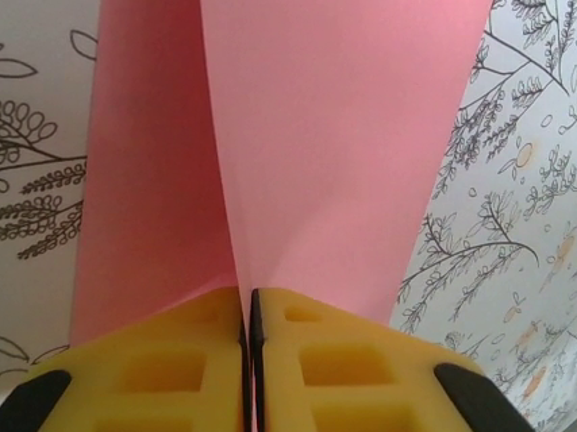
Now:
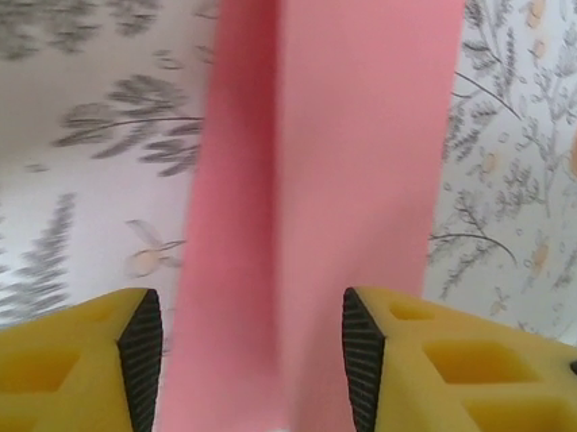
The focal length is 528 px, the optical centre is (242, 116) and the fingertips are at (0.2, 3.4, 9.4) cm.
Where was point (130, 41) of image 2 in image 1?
out of view
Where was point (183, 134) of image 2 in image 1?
[53, 186]
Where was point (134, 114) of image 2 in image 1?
out of view
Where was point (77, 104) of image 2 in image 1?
out of view
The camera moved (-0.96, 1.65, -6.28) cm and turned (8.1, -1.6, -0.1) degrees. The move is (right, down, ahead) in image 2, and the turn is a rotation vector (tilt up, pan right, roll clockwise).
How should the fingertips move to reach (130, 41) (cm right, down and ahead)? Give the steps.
Match in image 1: out of view, so can't triangulate
Estimated depth ≈ 12.4 cm
Right of the camera = (x - centre x) × depth / focal length = (130 - 242) × 12.4 / 528 = -2.6 cm
Down from the camera = (y - centre y) × depth / focal length = (41 - 116) × 12.4 / 528 = -1.8 cm
From the fingertips = (right, down, depth) - fingertips = (-2.6, -1.8, 12.4) - (0.2, 3.4, 9.4) = (-2.8, -5.2, 3.0) cm
Between the fingers? no
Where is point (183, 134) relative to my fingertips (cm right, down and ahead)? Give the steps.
Match in image 1: (53, 186)
Lens distortion: small
With the camera's turn undone = (53, 186) rotated by (-8.1, 1.6, 0.1) degrees = (64, 263)
Disparity in y = 263 - 134 = 129 px
Pixels from centre = 263 - 116 = 147 px
Depth = (focal length × move down - pixels from centre × move ahead) / disparity = (528 × 1.65 - 147 × (-6.28)) / 129 = (871.2 - (-923.16)) / 129 = 1794.36 / 129 = 13.9 cm
Right of the camera = (x - centre x) × depth / focal length = (183 - 242) × 13.9 / 528 = -1.6 cm
Down from the camera = (y - centre y) × depth / focal length = (134 - 116) × 13.9 / 528 = 0.5 cm
From the fingertips = (right, down, depth) - fingertips = (-1.6, 0.5, 13.9) - (0.2, 3.4, 9.4) = (-1.8, -2.9, 4.5) cm
Between the fingers? no
